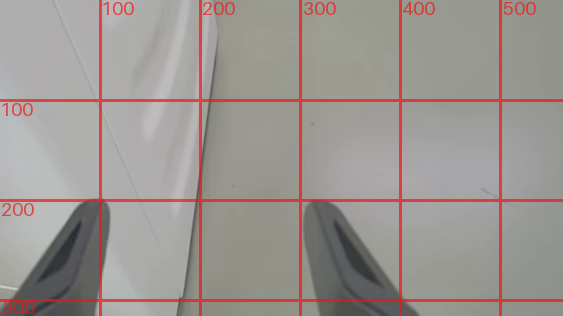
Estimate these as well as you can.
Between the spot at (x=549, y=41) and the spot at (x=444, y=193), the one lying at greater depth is the spot at (x=549, y=41).
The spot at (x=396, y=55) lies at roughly 66.9 centimeters from the camera.
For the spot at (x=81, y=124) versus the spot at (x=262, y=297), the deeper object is the spot at (x=262, y=297).
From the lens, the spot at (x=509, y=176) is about 53.0 centimeters away.
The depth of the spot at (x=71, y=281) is 7.7 centimeters.
